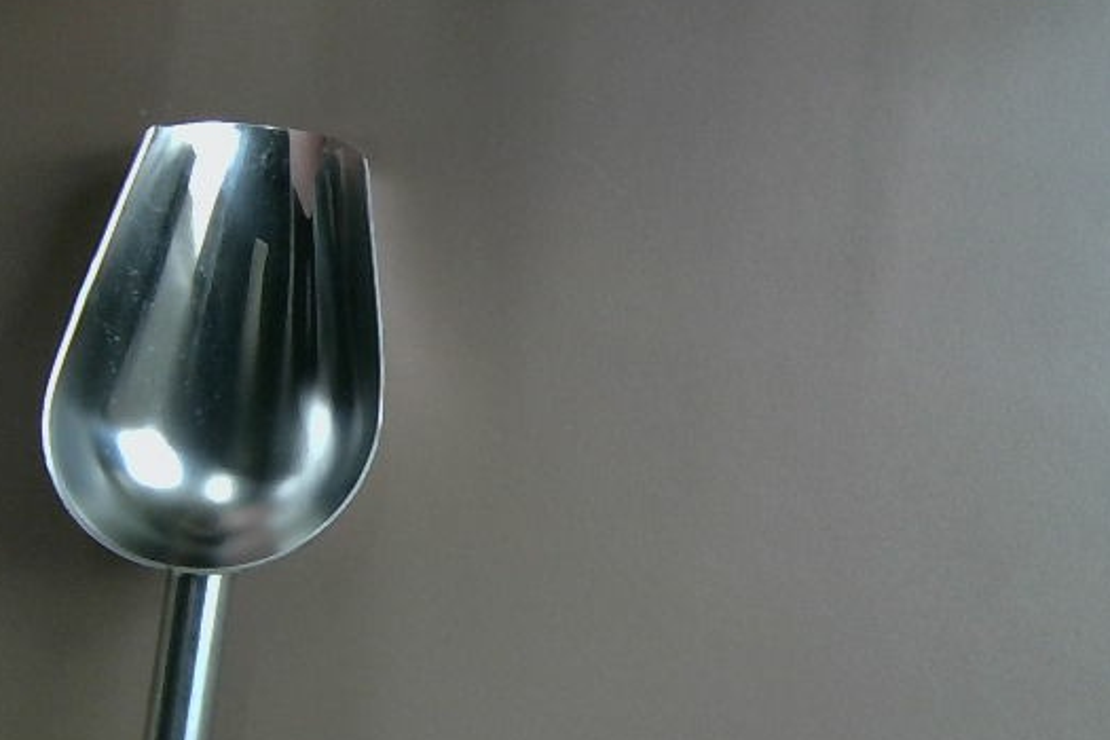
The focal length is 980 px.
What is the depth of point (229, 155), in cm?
31.6
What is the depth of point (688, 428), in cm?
34.3
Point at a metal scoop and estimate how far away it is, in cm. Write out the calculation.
Position in the image: (216, 396)
Edge pixels: (47, 460), (301, 545)
Span in pixels = sqrt((301 - 47)^2 + (545 - 460)^2) = 268 px
Actual span ≈ 7.6 cm
Depth = focal length * actual span / span in pixels = 980 * 7.6 / 268 = 27.8 cm
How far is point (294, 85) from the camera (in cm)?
32.9
